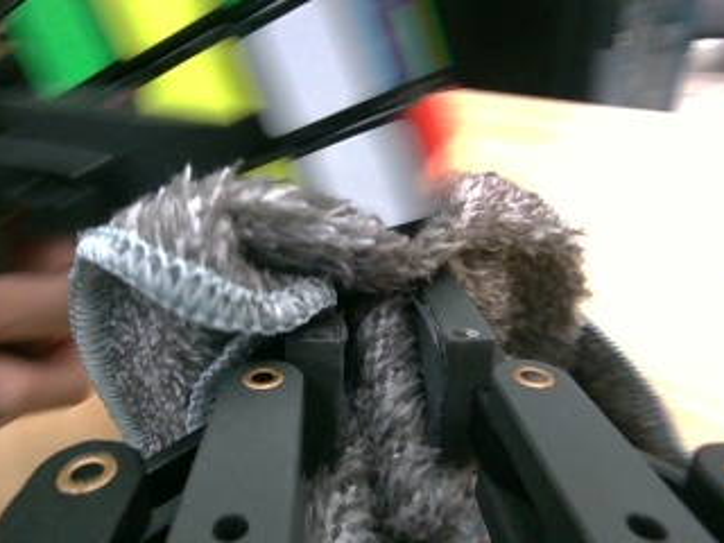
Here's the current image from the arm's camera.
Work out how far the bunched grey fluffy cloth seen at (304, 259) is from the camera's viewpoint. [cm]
7.4 cm.
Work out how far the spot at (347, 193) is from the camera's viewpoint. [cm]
8.6 cm.
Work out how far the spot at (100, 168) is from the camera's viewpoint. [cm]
6.9 cm.
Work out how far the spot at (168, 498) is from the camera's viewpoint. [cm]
6.4 cm.
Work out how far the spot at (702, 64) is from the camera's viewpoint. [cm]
278.4 cm.
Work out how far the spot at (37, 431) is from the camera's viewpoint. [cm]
22.5 cm.
